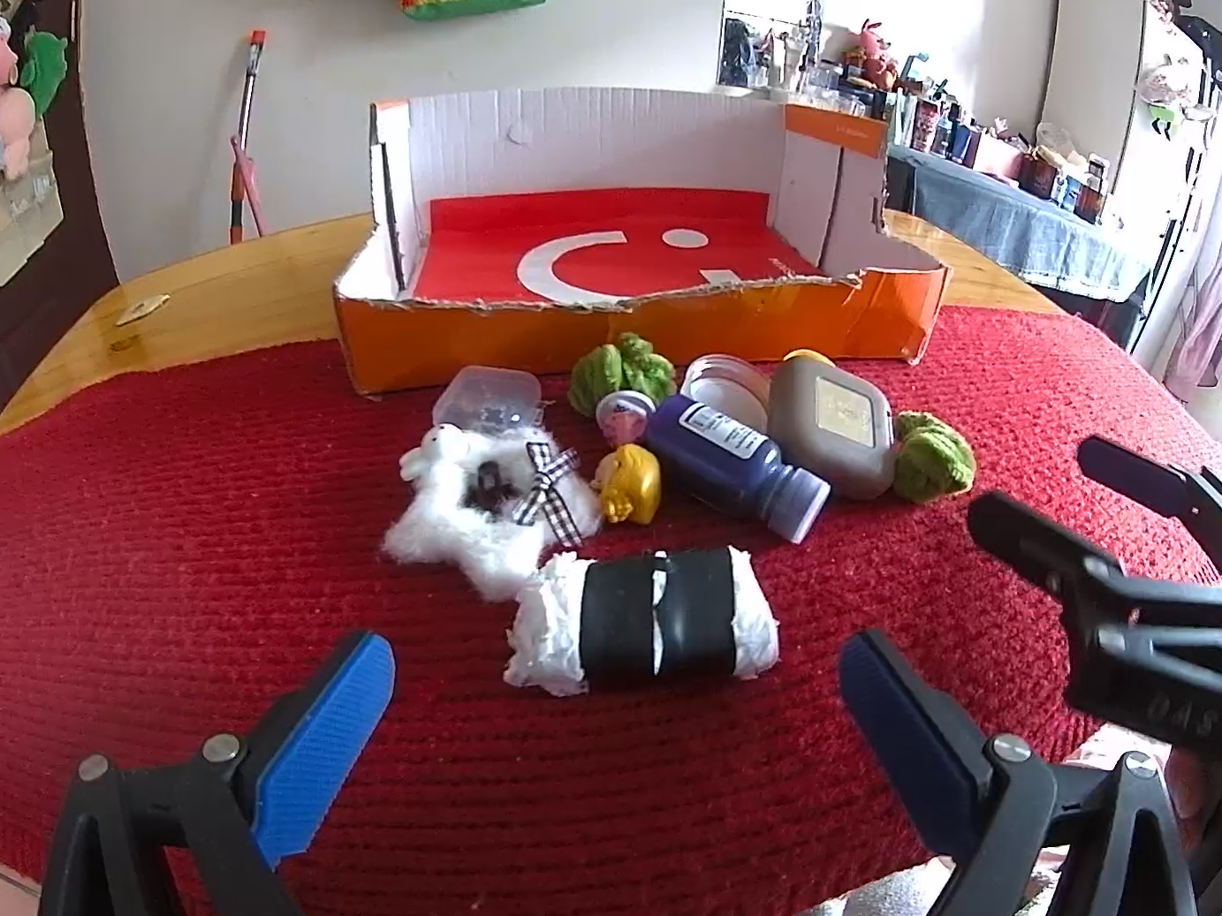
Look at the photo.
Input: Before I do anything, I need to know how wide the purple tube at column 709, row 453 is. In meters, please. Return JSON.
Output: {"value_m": 0.026}
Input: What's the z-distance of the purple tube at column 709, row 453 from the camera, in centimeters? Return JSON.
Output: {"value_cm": 15.8}
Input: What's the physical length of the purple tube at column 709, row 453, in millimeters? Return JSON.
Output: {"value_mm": 58}
